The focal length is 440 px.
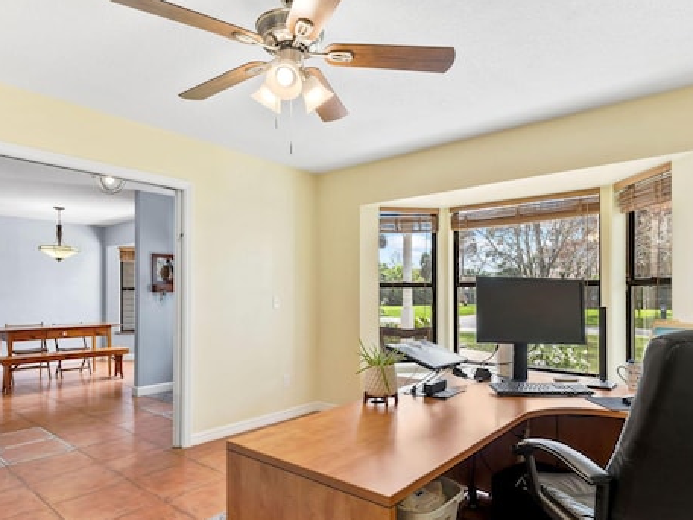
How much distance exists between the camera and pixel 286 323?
4.38 m

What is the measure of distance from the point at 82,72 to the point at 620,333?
13.2 ft

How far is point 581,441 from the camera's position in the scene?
2565 mm

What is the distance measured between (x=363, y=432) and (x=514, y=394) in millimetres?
1004

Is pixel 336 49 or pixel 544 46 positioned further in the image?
pixel 544 46

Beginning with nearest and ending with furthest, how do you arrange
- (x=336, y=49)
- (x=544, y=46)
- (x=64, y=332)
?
(x=336, y=49) < (x=544, y=46) < (x=64, y=332)

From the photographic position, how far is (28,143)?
275 cm

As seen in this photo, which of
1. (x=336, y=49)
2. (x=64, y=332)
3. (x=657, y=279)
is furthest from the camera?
(x=64, y=332)

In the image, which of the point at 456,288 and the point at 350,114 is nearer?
the point at 350,114

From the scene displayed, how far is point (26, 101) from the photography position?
2755 millimetres

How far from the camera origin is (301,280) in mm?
4552

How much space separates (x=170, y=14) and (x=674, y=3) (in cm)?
201

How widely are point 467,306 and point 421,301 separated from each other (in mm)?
436

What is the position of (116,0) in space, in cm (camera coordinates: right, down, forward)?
(-73, -82, 143)

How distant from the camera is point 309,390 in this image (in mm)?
4557

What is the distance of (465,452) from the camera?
1.45 m

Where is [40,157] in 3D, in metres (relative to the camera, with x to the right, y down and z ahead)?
(-1.97, -0.66, 2.81)

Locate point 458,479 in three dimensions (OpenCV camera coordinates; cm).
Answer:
(73, 144, 283)

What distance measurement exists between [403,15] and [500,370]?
6.59 feet

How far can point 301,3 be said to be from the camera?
4.95ft

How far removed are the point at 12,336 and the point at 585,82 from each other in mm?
6519

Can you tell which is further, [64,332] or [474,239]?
[64,332]

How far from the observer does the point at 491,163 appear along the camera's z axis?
3484 mm
